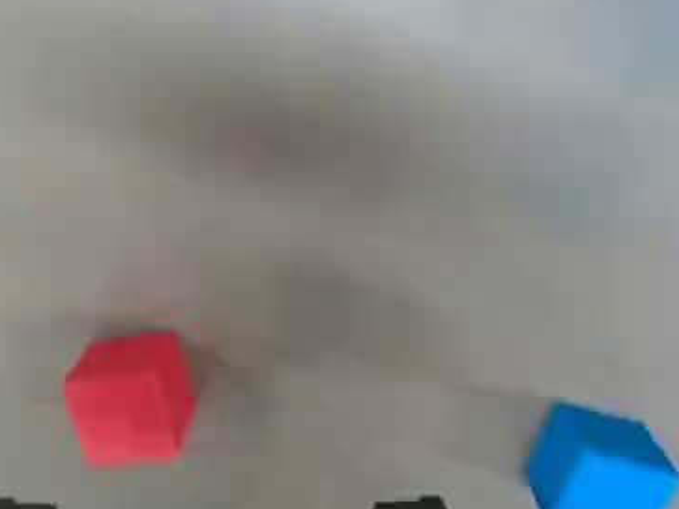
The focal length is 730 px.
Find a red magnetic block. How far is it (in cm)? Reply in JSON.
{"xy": [131, 393], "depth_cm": 25.1}
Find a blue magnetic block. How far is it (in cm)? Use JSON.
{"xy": [603, 478], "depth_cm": 24.7}
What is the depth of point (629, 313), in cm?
25.7
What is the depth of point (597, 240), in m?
0.25
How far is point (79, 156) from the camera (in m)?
0.25
